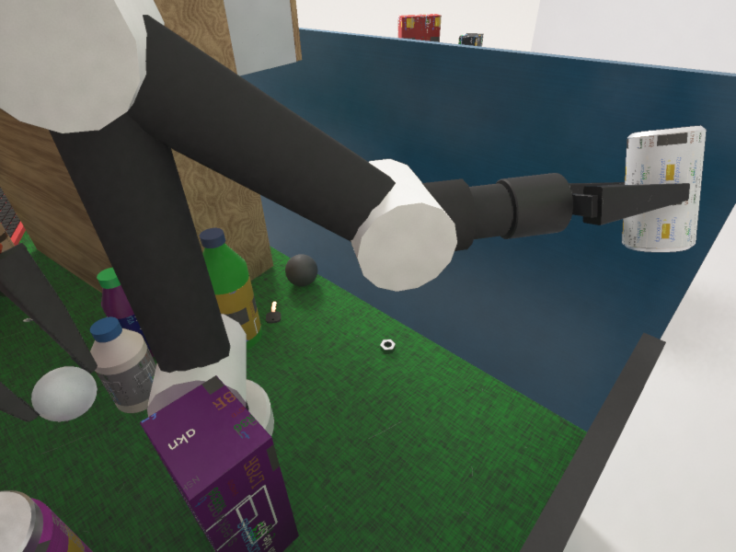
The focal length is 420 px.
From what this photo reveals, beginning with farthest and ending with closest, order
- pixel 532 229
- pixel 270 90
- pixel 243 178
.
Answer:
1. pixel 270 90
2. pixel 532 229
3. pixel 243 178

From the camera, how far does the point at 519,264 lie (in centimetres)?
87.2

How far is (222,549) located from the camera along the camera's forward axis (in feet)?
1.096

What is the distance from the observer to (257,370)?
596 millimetres

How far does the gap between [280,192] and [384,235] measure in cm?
9.2

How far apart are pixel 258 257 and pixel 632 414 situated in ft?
4.262

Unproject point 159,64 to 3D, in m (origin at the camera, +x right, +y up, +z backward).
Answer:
(-0.128, 0.130, -0.259)

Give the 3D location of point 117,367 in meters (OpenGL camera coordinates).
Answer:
(-0.295, -0.108, -0.495)

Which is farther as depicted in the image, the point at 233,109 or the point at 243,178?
the point at 243,178

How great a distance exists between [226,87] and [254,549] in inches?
14.86

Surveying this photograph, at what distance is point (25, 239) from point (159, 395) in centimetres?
76.5

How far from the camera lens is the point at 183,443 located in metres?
0.314

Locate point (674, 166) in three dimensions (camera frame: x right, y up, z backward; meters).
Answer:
(0.299, 0.106, -0.411)

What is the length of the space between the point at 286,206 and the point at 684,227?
0.394 m

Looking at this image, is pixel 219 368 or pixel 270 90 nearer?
pixel 219 368

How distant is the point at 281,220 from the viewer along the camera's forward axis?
1460mm

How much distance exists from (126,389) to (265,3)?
0.572 m

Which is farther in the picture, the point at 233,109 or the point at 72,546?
the point at 72,546

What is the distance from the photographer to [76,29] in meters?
0.222

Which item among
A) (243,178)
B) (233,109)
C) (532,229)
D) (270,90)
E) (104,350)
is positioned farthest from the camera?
(270,90)

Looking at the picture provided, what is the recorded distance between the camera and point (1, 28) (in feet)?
0.706

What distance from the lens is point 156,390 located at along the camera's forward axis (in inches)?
15.41

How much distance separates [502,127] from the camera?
0.762 meters
